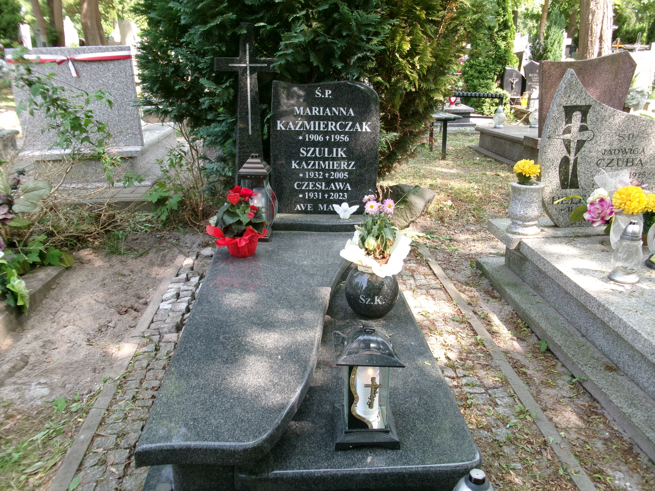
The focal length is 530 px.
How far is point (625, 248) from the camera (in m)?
2.31
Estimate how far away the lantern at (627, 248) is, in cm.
238.8
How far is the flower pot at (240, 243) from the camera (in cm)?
253.8
